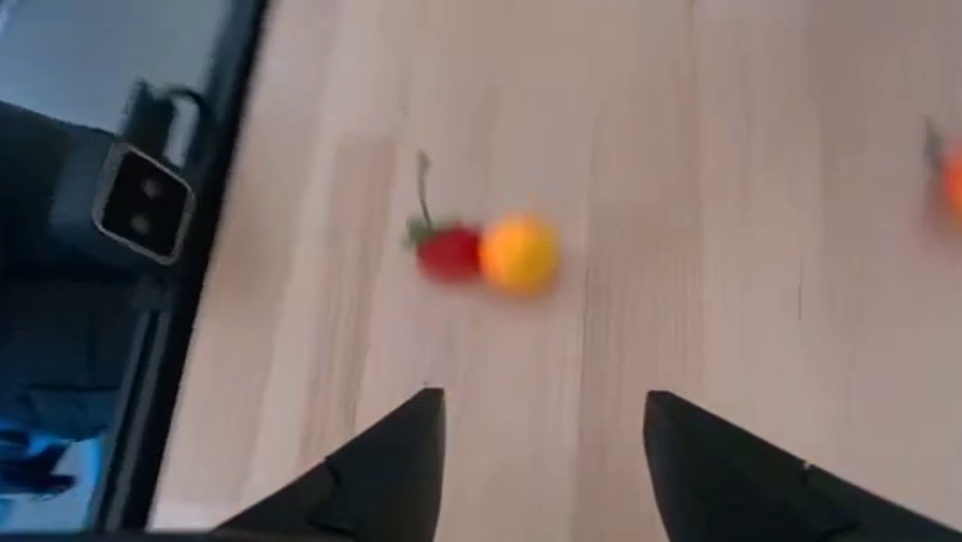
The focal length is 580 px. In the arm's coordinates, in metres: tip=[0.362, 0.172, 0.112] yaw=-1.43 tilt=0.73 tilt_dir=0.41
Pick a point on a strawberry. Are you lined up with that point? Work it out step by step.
Strawberry: at (446, 241)
Going straight down, the gripper lands at: (596, 471)
Gap right in the image ≈ -0.056 m
Gap up in the image ≈ 0.093 m
Image right, in the arm's axes = (cos(yaw), sin(yaw)) = (cos(-1.43), sin(-1.43)) = (0.140, -0.990)
Image up, in the arm's axes = (-sin(yaw), cos(yaw)) = (0.990, 0.140)
Move = gap right × image right + gap up × image up = -0.056 × (0.140, -0.990) + 0.093 × (0.990, 0.140) = (0.084, 0.068) m
New position = tip + move = (0.362, 0.172) + (0.084, 0.068) = (0.446, 0.240) m
Distance to move = √(0.084² + 0.068²) = 0.108 m
Lined up (within 0.02 m)? 0.108 ≥ 0.02, so no
